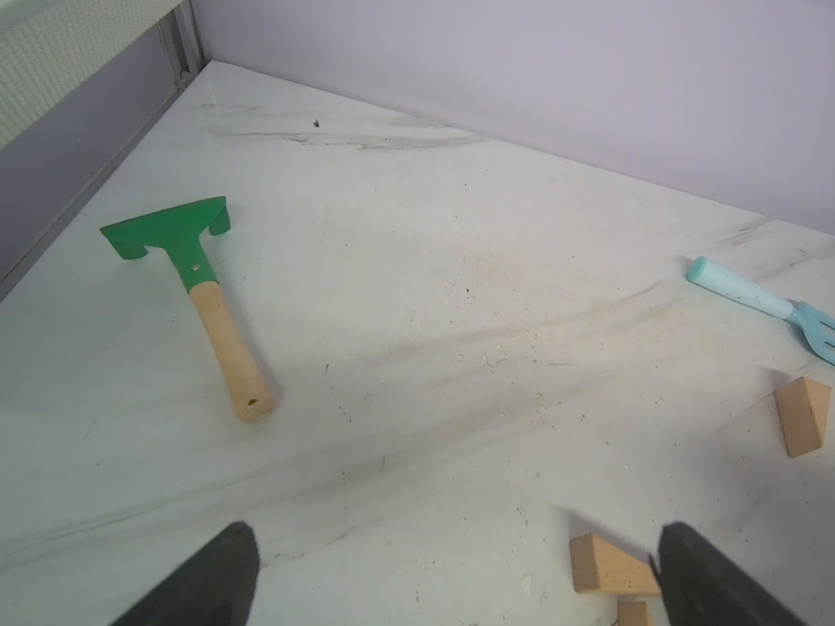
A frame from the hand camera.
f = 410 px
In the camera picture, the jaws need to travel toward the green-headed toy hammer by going up.
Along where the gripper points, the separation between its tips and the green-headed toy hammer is 7.9 inches.
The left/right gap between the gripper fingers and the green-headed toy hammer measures 7.5 inches left.
